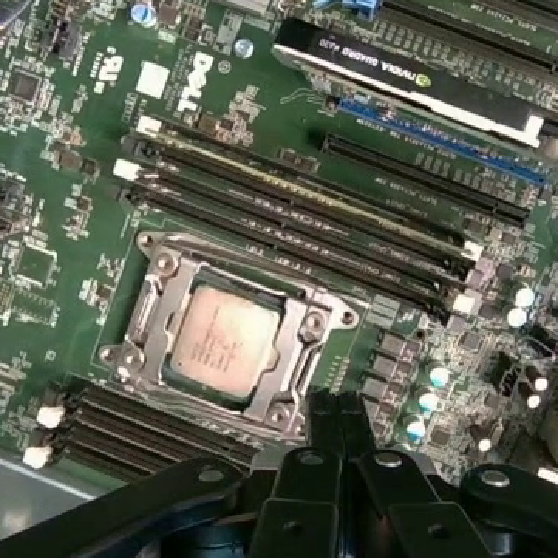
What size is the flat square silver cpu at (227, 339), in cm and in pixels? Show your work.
Real size ≈ 4.5 cm
Edges: (210, 388), (243, 297)
Size in the image = √((243 − 210)² + (388 − 297)²) = 97 px
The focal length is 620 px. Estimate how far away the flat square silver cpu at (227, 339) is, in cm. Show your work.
Depth = focal length × real size ÷ size in the image = 620 × 4.5 ÷ 97 = 28.8 cm
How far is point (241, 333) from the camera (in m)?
0.270
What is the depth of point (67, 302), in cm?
28.3
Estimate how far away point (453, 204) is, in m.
0.266
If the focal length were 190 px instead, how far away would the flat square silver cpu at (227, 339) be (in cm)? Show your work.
Depth = focal length × real size ÷ size in the image = 190 × 4.5 ÷ 97 = 8.8 cm
